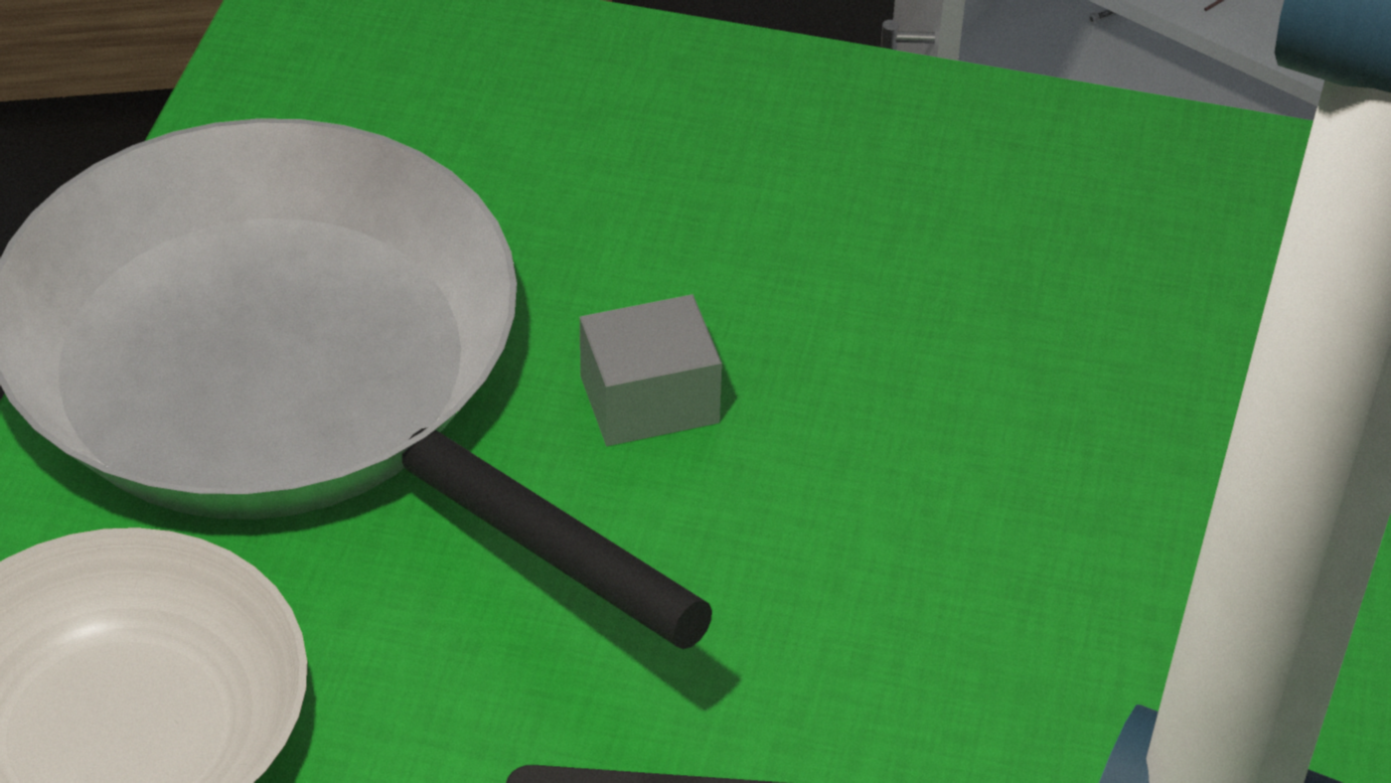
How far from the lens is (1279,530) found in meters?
0.798

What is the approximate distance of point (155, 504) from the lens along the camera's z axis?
49.13 inches

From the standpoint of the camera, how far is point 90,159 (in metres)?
2.523

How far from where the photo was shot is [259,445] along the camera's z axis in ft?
4.162

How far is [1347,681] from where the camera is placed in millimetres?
1196

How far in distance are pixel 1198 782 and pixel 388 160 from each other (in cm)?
61.1

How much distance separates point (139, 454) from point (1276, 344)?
0.644 meters

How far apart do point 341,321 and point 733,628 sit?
0.255 metres

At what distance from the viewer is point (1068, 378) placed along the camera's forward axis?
1.313 m

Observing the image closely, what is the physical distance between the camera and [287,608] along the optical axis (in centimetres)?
116.5

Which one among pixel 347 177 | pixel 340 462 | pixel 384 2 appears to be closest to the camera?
pixel 340 462

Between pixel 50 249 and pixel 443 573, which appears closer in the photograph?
pixel 443 573

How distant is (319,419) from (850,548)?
0.250m

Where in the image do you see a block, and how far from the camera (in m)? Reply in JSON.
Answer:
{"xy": [650, 370], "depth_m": 1.254}

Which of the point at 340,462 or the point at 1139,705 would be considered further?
the point at 340,462

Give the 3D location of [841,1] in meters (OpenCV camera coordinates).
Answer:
(0.140, -0.375, 2.696)

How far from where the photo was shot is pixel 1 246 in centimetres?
244.5

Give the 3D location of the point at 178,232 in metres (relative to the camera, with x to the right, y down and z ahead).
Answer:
(-0.251, -0.077, 1.359)
